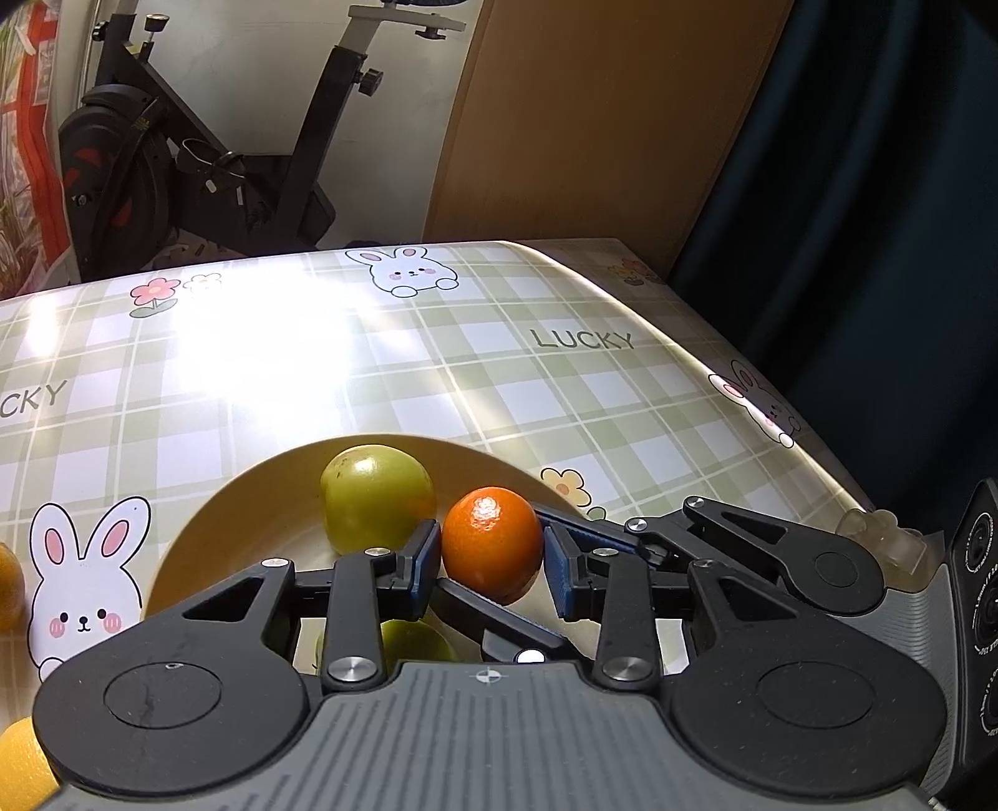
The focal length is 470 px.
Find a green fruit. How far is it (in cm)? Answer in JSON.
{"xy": [375, 491], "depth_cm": 16.3}
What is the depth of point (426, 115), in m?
0.976
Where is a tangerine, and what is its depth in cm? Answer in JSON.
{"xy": [490, 536], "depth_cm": 14.2}
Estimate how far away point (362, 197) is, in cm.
113.1
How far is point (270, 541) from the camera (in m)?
0.174
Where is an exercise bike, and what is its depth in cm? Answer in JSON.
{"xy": [147, 173], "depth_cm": 69.0}
